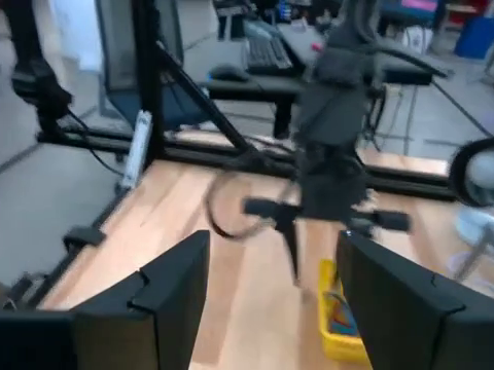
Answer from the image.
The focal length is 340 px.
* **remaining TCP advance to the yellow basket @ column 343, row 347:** 17 centimeters
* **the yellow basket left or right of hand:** right
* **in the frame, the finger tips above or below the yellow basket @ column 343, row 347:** above
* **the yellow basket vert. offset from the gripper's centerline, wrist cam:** down 22 centimeters
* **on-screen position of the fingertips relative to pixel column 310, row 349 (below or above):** above
